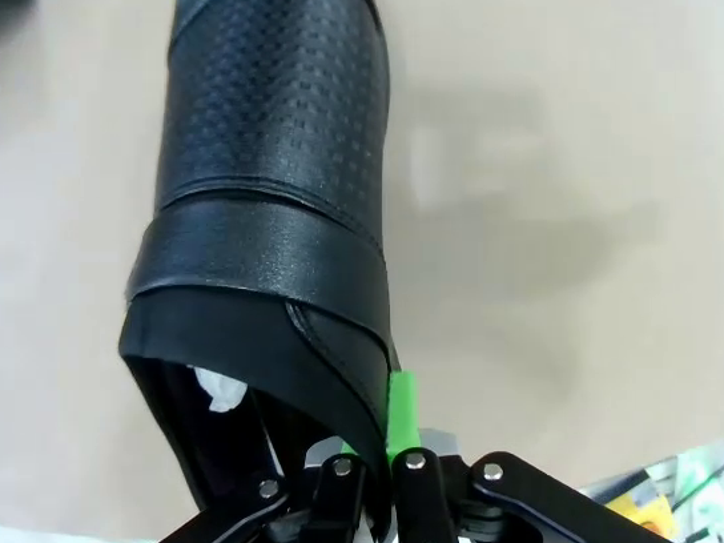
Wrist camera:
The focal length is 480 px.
Input: What's the depth to the shoe at (277, 143)? (in mm)
Output: About 112 mm from the camera.
Input: What's the depth to the spot at (626, 220)? (in mm)
Output: About 246 mm from the camera.
Input: What's the depth to the spot at (163, 229)? (in mm)
Output: About 108 mm from the camera.
